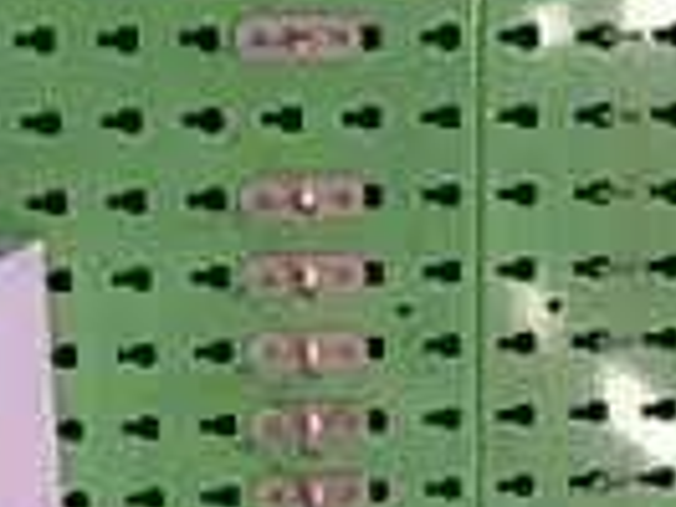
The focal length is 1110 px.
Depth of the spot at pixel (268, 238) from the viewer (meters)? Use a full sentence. The spot at pixel (268, 238) has a depth from the camera of 0.720 m.
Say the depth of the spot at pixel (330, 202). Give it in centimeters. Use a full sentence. In this image, the depth of the spot at pixel (330, 202) is roughly 71.7 cm.
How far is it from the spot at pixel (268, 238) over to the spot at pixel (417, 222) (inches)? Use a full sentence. In the real scene, the spot at pixel (268, 238) and the spot at pixel (417, 222) are separated by 3.8 in, point to point.
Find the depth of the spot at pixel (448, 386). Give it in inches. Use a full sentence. Relative to the camera, the spot at pixel (448, 386) sits at a depth of 29.0 in.
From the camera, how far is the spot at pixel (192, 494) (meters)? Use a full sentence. The z-distance from the camera to the spot at pixel (192, 494) is 0.747 m.
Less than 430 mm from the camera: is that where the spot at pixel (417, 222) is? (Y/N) N.
